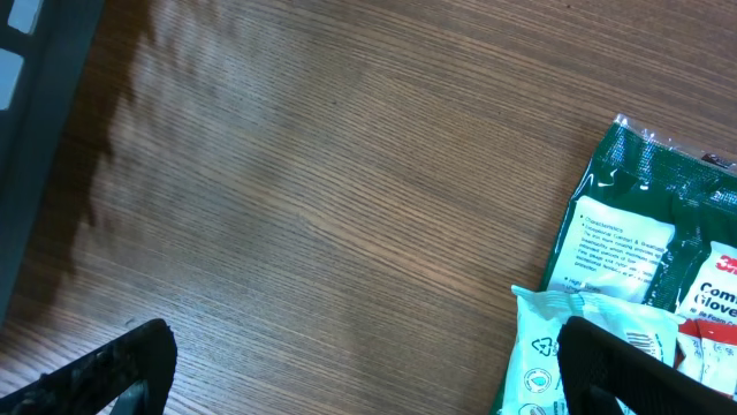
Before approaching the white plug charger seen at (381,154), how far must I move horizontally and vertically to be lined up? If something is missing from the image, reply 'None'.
None
